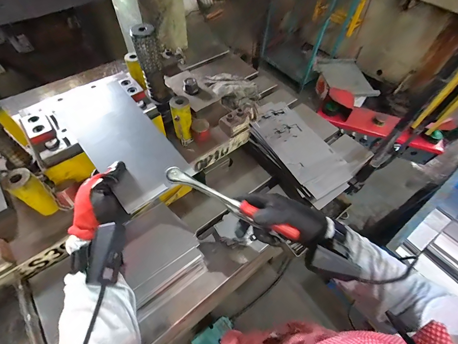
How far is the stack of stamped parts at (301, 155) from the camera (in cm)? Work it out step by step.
Edge pixels: (260, 106), (337, 196)
True span across the view ≈ 32.1 cm
Apparent span = √((337 − 260)² + (196 − 106)²) = 118 px
Focal length ≈ 240 px
Distance = focal length × true span / apparent span = 240 × 32.1 / 118 = 65.3 cm
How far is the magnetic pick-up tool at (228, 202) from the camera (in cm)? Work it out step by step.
Edge pixels: (166, 170), (251, 216)
True span across the view ≈ 14.7 cm
Apparent span = √((251 − 166)² + (216 − 170)²) = 97 px
Distance = focal length × true span / apparent span = 240 × 14.7 / 97 = 36.4 cm
